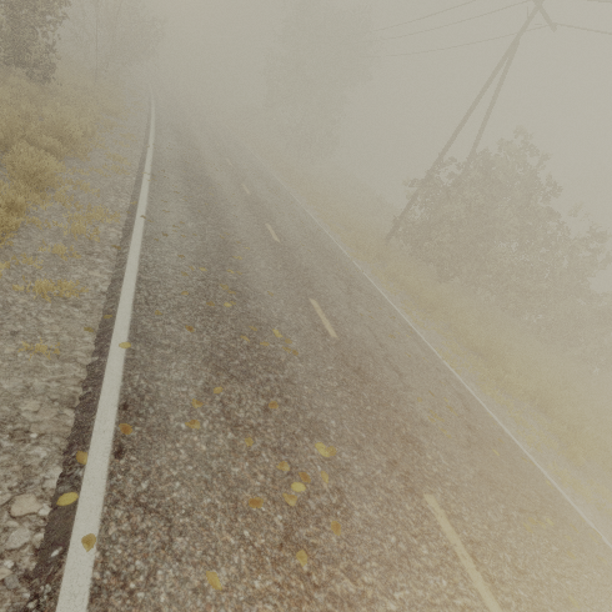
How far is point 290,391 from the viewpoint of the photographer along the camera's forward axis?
529 centimetres

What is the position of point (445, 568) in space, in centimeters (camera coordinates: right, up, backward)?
(139, -263, -374)

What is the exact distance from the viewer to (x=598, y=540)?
5.73 metres

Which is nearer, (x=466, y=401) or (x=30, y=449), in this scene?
(x=30, y=449)

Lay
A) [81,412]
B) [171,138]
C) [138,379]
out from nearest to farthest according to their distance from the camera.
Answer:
[81,412], [138,379], [171,138]

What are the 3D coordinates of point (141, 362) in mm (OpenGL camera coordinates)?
(-1895, -673, -4588)

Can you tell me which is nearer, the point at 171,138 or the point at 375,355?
the point at 375,355

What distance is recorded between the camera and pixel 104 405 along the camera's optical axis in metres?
3.83

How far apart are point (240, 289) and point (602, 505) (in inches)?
312

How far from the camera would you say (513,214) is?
58.8ft

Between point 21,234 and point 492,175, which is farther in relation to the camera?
point 492,175

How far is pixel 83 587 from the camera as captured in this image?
243cm

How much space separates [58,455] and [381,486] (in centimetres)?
327

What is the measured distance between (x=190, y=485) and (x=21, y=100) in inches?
500

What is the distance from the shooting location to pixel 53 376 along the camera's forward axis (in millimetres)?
4044

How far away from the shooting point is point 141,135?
680 inches

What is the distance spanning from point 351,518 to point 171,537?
69.0 inches

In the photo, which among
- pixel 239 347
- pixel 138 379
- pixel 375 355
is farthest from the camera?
pixel 375 355

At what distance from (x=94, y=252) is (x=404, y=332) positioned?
22.9 feet

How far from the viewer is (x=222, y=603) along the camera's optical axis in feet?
8.68

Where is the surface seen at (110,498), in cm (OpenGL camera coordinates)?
(-153, -152, -302)
